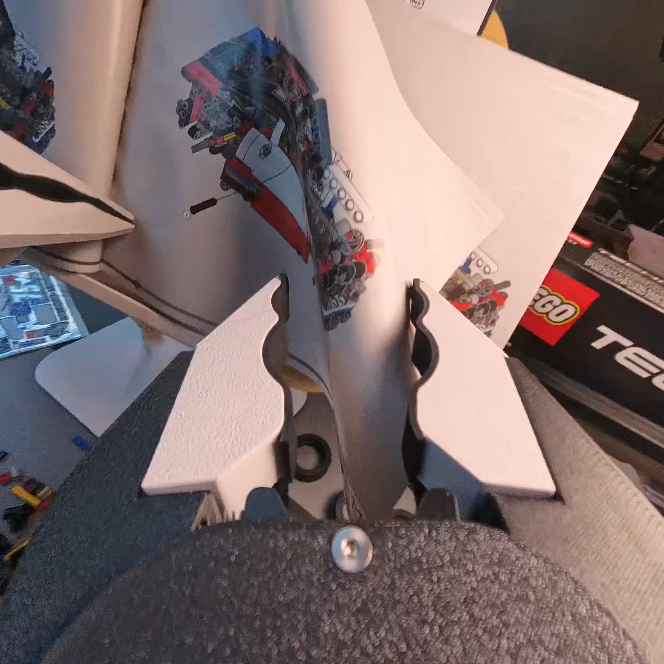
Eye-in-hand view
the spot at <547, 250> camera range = 16.3 cm
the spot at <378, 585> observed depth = 4.8 cm
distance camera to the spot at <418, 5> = 15.2 cm
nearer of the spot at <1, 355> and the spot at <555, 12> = the spot at <1, 355>
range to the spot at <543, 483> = 6.2 cm
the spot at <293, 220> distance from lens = 17.4 cm
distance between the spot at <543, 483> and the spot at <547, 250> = 14.2 cm
